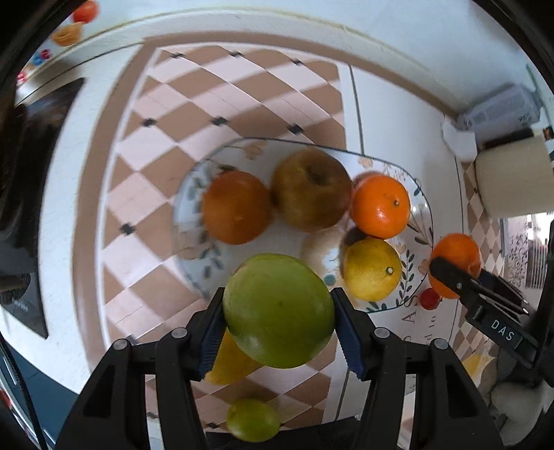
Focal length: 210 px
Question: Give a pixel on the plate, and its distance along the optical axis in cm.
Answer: 420,238, 21.7 cm

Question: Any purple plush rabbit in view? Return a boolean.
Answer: false

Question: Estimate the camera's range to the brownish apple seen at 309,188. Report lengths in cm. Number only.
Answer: 14.4

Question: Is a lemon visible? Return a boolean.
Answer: true

